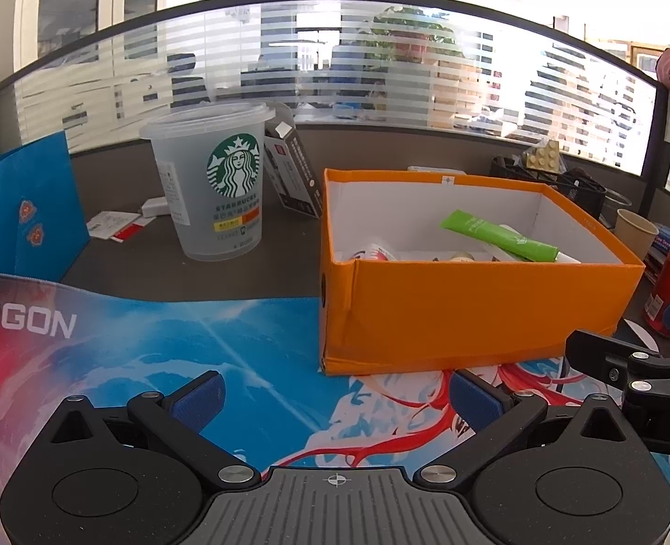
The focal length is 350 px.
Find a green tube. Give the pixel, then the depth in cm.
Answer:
(500, 236), 32.3 cm

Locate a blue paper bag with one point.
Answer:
(23, 211)

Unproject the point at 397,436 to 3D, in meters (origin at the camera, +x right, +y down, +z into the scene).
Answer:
(0.044, 0.113, 0.218)

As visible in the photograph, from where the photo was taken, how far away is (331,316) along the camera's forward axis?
0.231m

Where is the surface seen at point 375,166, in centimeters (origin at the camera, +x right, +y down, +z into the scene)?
(6.3, -16.8, 52.6)

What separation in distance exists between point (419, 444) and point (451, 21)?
1.788ft

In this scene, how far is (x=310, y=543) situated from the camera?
0.040 metres

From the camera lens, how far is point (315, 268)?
1.309 ft

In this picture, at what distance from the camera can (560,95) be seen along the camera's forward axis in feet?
1.448

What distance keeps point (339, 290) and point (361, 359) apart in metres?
0.066

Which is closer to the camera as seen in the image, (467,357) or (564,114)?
(467,357)

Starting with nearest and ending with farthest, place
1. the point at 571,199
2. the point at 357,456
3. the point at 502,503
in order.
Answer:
the point at 502,503 → the point at 357,456 → the point at 571,199

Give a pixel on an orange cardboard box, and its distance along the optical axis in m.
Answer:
[467,312], 0.228 m

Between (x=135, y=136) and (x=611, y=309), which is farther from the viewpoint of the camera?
(x=135, y=136)

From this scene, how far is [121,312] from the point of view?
0.315 m

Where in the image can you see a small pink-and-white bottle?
[377, 251]

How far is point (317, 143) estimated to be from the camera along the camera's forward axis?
50.7 centimetres

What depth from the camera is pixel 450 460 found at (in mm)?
63

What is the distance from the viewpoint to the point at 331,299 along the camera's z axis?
0.733 ft

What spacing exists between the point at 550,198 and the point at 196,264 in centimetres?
45.5

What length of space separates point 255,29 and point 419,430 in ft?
1.787
